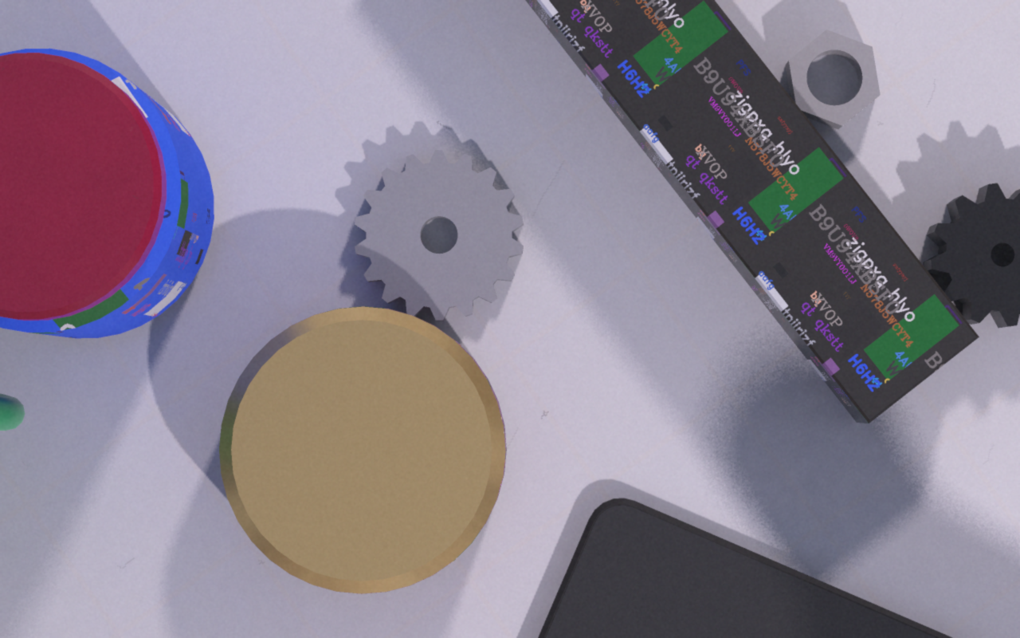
* **the gear at 974,257 camera distance:** 94.1 centimetres
* **sensor-to-can at 362,450 distance:** 92.5 centimetres
* **range to point 378,381:** 92.6 centimetres
* **the gear at 974,257 ↔ the nut at 843,49 distance:** 7.4 centimetres
* **lens-to-point 473,632 distance:** 95.9 centimetres
